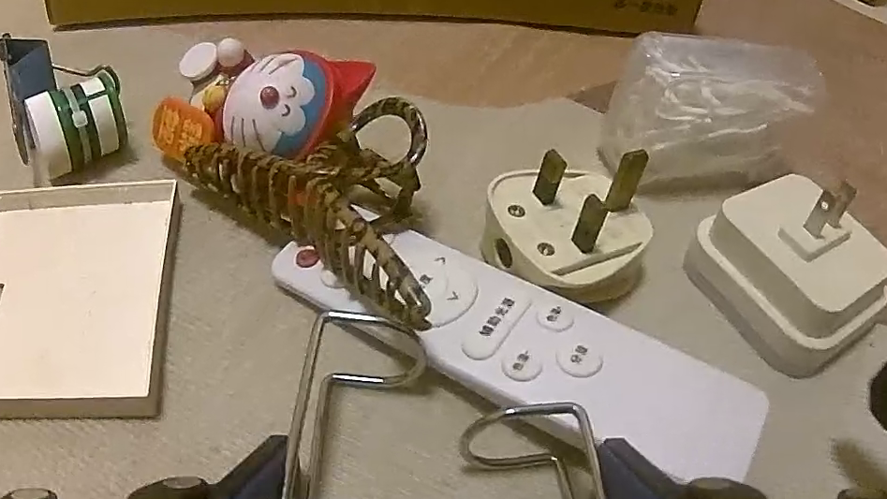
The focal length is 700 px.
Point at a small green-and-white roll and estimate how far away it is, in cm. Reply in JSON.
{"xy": [79, 122], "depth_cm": 21.2}
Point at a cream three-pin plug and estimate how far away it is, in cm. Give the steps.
Position in the image: (566, 241)
Opposite edges: (484, 205), (648, 246)
Span in pixels = sqrt((648 - 484)^2 + (246 - 205)^2) = 169 px
True span: about 5.3 cm
Distance = focal length * true span / span in pixels = 700 * 5.3 / 169 = 22.0 cm
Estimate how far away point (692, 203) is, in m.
0.260
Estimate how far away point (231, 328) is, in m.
0.195
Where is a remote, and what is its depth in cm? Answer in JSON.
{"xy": [523, 352], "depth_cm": 18.2}
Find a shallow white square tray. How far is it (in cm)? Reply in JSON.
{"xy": [36, 304], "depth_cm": 18.6}
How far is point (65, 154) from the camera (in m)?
0.215
